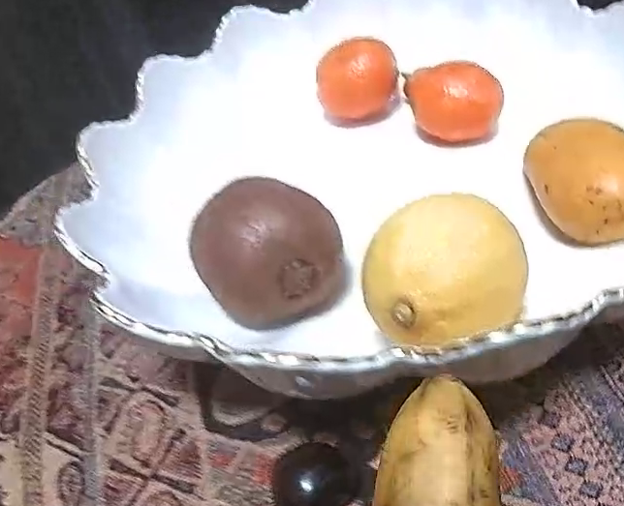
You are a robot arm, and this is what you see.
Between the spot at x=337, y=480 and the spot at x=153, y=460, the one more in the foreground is the spot at x=337, y=480.
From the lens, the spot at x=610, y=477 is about 16.6 centimetres away.
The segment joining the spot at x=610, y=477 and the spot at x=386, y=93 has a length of 22.6 centimetres.
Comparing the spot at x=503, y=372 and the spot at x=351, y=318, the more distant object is the spot at x=351, y=318.
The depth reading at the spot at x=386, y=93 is 31.6 centimetres.
